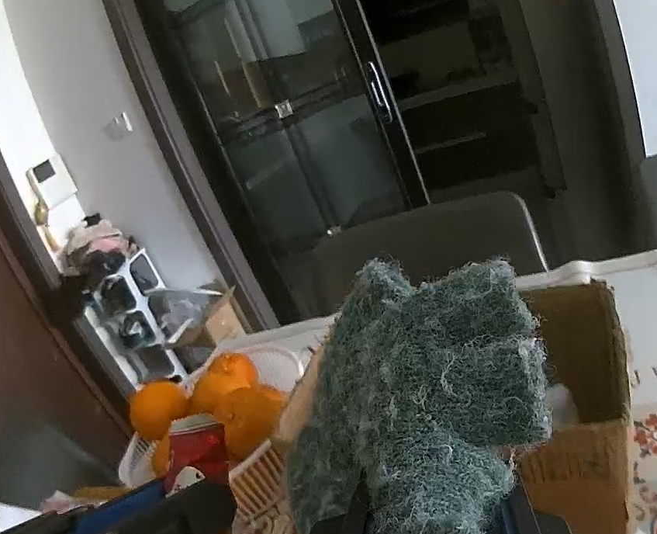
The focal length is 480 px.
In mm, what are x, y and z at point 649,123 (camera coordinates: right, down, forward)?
(908, -475, 1147)

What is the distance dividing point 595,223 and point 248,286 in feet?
4.47

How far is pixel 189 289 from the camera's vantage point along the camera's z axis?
1.84 metres

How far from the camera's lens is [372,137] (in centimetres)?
158.0

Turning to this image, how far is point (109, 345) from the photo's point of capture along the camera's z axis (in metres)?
1.95

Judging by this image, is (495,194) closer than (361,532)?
No

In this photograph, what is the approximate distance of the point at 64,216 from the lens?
188.8cm

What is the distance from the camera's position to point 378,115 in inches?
60.05

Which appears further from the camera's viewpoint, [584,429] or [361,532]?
[584,429]

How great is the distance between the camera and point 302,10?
1.44m

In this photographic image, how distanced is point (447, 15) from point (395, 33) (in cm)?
39.0

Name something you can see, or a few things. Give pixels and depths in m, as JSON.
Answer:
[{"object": "dark green fuzzy knitted glove", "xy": [420, 408], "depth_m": 0.094}, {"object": "open brown cardboard box", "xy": [593, 440], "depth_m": 0.204}]

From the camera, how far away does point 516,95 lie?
9.620 ft

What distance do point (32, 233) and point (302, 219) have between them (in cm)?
113.9

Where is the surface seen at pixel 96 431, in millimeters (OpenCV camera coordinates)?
(-1100, 680, 1924)

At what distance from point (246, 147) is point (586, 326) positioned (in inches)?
62.27

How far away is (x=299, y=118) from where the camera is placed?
162.8 centimetres

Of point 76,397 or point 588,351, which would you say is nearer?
point 588,351
